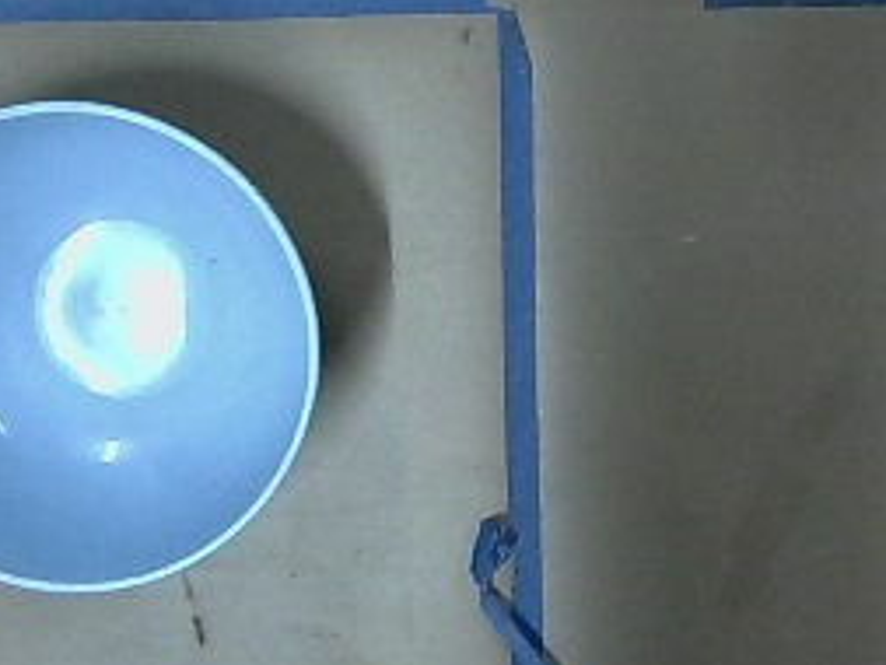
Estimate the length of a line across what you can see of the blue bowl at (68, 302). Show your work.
Actual size ≈ 13.8 cm
Opposite edges: (70, 103), (70, 589)
Size in pixels = 589 - 103 = 486 px
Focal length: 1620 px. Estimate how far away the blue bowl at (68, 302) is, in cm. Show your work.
Depth = focal length * actual size / size in pixels = 1620 * 13.8 / 486 = 46.0 cm
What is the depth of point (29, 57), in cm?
48.7
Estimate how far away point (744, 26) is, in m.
0.484
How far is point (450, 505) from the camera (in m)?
0.501
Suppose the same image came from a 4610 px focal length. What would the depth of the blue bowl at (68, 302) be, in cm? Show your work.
Depth = focal length * actual size / size in pixels = 4610 * 13.8 / 486 = 130.9 cm
